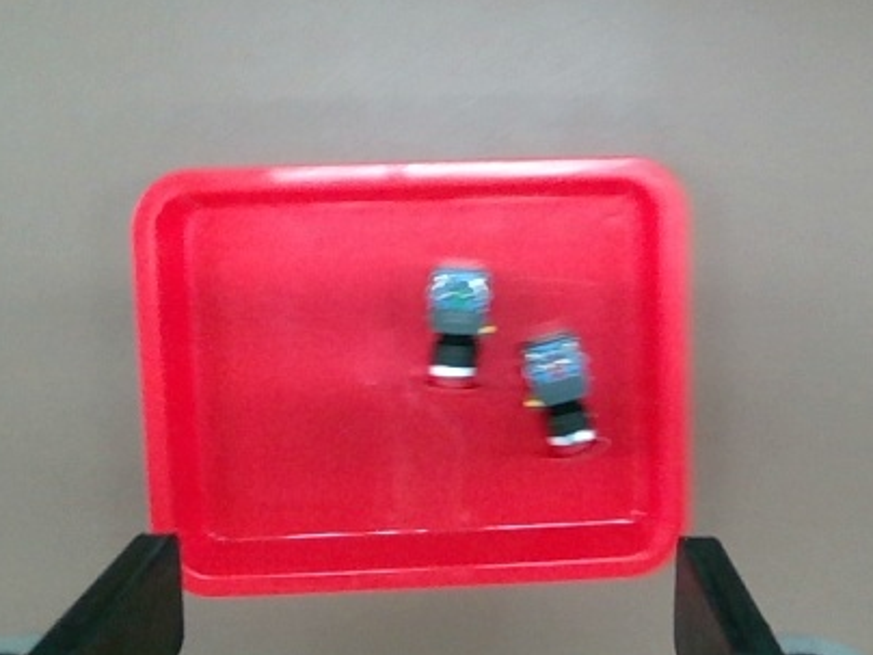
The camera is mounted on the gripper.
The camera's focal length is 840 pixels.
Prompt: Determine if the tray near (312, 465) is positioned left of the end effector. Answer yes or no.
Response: Yes

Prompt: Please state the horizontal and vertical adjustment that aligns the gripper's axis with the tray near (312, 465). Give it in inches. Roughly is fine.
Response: Shift 4 inches left and 5 inches down.

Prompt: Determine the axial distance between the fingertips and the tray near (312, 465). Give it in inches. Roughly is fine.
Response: About 15 inches, forward only.

